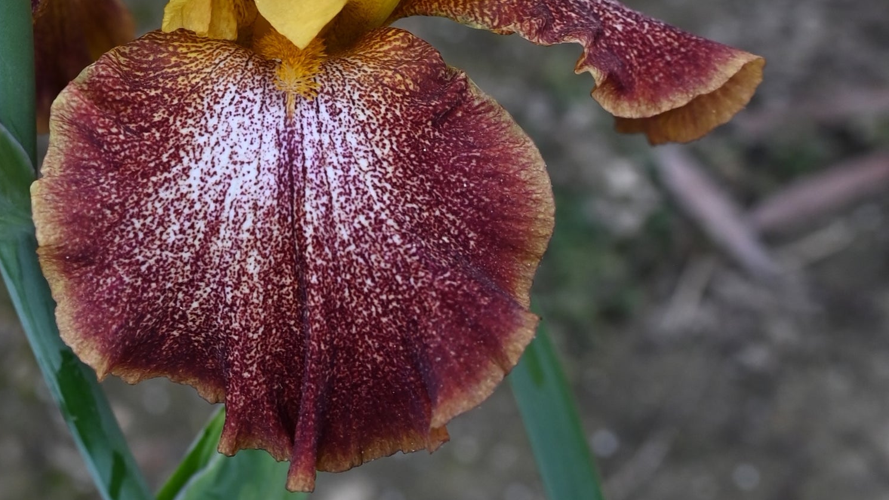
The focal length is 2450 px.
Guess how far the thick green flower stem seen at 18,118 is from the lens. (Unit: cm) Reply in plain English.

Somewhere near 36.7 centimetres.

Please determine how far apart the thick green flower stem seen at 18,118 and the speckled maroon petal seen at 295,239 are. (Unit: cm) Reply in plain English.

The distance is about 5.3 centimetres.

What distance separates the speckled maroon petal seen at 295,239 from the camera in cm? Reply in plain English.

The speckled maroon petal seen at 295,239 sits about 33.9 centimetres away.

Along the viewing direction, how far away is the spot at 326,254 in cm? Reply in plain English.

Roughly 33.8 centimetres.

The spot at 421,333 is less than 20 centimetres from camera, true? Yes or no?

no

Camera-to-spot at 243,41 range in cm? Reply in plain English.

36.8 centimetres, roughly.

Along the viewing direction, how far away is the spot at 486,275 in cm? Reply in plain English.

Estimated at 34.3 centimetres.

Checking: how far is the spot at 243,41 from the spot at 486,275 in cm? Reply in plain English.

approx 5.4 centimetres

